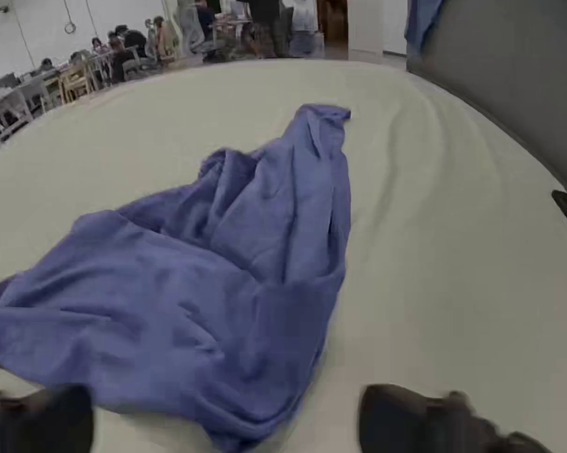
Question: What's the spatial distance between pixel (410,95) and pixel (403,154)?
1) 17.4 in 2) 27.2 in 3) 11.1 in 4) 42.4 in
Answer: 1

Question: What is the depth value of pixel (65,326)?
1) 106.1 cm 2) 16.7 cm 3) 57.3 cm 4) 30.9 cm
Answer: 2

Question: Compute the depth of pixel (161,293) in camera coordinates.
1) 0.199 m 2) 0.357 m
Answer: 1

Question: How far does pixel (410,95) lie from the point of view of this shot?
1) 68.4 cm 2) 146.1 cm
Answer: 1

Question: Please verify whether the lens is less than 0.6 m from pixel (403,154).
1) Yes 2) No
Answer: 1

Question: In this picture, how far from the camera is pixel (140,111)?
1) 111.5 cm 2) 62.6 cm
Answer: 2

